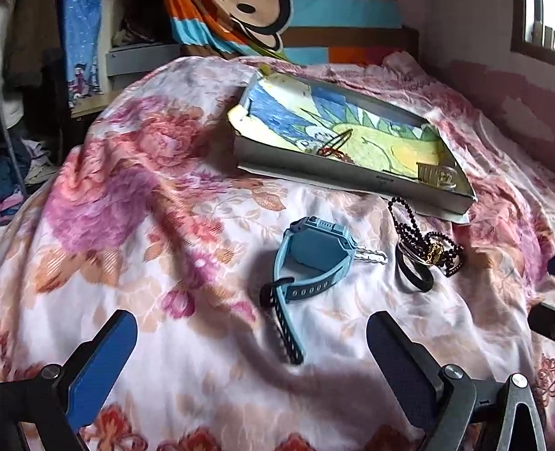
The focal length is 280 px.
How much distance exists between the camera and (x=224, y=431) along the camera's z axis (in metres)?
0.114

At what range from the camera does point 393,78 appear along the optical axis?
1.317m

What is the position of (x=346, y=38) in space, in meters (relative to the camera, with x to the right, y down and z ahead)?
(0.455, -1.153, 1.392)

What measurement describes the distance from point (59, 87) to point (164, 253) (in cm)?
101.6

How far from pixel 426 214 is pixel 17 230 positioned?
0.478 meters

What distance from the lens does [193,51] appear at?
3.279 feet

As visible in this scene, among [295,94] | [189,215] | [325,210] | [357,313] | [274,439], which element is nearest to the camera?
[274,439]

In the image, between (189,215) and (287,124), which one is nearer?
(189,215)

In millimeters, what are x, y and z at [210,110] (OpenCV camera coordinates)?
(-98, -173, 382)

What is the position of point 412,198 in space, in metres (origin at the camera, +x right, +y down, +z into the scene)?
(0.177, -0.036, 0.330)

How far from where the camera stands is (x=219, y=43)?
3.691ft

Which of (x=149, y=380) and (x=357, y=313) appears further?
(x=357, y=313)

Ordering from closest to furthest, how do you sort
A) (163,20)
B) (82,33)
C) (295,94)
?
1. (295,94)
2. (82,33)
3. (163,20)

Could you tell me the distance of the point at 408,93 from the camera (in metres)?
1.160

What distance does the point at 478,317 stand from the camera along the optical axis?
18.7cm

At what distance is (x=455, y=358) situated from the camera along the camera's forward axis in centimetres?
12.4

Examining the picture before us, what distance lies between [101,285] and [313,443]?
15.9cm

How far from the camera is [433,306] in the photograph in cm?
18.7

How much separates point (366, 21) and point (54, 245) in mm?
1894

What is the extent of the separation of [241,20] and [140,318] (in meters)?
1.578

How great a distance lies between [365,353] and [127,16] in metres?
1.654

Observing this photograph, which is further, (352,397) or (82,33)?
(82,33)

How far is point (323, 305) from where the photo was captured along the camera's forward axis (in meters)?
0.190
